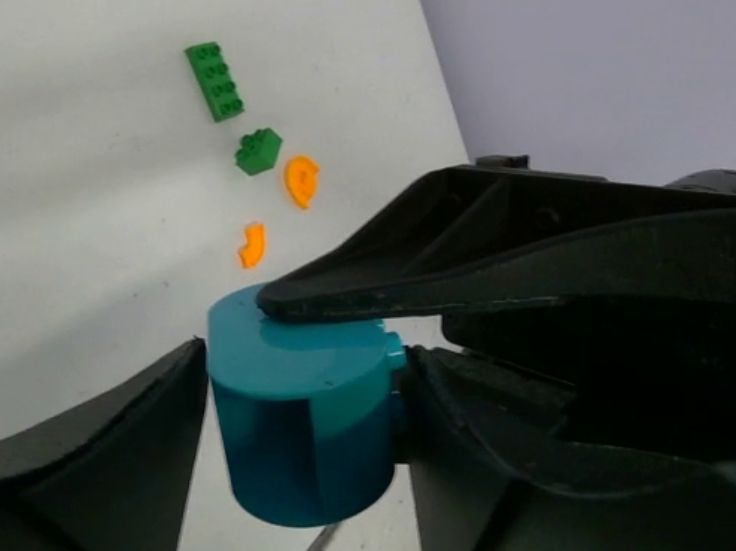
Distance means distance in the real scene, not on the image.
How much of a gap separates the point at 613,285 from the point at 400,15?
0.73 meters

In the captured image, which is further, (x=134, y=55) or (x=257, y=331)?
(x=134, y=55)

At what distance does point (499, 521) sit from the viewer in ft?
0.21

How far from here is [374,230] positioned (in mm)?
162

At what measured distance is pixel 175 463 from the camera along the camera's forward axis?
115 mm

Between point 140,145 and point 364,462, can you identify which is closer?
point 364,462

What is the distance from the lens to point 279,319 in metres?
0.13

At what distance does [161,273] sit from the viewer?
0.43 m

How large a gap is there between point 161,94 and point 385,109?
0.33 m

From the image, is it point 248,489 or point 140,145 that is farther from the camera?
point 140,145

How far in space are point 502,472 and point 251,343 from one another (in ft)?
0.22

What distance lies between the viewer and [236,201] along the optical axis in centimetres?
50.2

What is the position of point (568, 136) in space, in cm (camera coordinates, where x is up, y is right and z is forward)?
(19.6, 28.0, 84.1)

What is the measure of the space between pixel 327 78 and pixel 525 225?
0.51 metres

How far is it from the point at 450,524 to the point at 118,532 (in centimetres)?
5.1

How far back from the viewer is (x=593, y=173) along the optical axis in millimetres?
845

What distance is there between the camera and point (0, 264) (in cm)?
33.9

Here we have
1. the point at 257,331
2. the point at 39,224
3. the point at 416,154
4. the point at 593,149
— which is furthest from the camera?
the point at 593,149

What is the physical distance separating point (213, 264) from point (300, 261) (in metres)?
0.11

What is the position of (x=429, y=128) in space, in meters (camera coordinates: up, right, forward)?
(0.200, 0.083, 0.804)

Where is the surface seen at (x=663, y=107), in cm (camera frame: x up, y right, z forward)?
(21.3, 37.5, 76.9)

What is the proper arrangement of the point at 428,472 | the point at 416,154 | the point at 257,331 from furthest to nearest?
the point at 416,154 > the point at 257,331 > the point at 428,472

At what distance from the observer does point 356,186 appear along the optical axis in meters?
0.65
